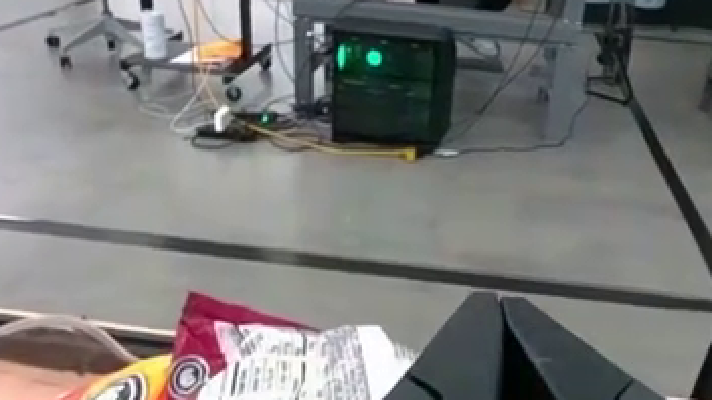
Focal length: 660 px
**Which is nearest the camera out of point (227, 166) and the bags at (229, 394)?**
the bags at (229, 394)

**Which one is deeper in the image, point (1, 166) or point (130, 122)?**
point (130, 122)

**Tell me the distance from the viewpoint to point (65, 49). (in m)**
approx. 3.77 m

**please estimate depth for point (75, 166)
(in m)**
approx. 2.66 m

**Now find how far point (1, 166) is from the bags at (229, 394). (in m)**
approx. 2.76 m

**Need to know the nearer one: point (314, 126) or point (708, 83).**
point (314, 126)

